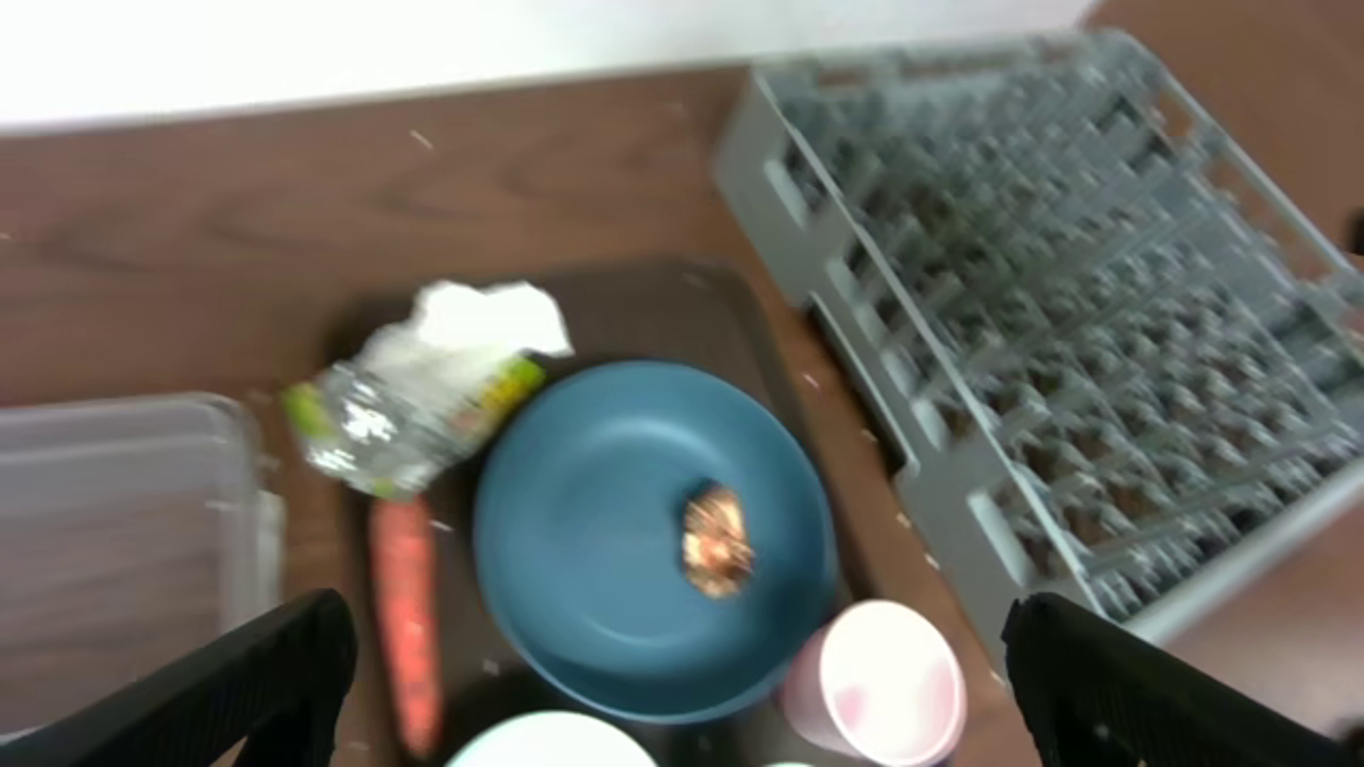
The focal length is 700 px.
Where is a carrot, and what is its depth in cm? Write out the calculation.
Location: (401, 618)
Edges: (377, 630), (437, 626)
Span in the image = √((437 - 377)² + (630 - 626)²) = 60 px
Actual span ≈ 2.9 cm
Depth = focal length × actual span / span in the image = 700 × 2.9 / 60 = 33.8 cm
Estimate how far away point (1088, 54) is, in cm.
69.1
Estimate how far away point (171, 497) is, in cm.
37.1
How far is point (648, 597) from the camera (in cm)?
41.2
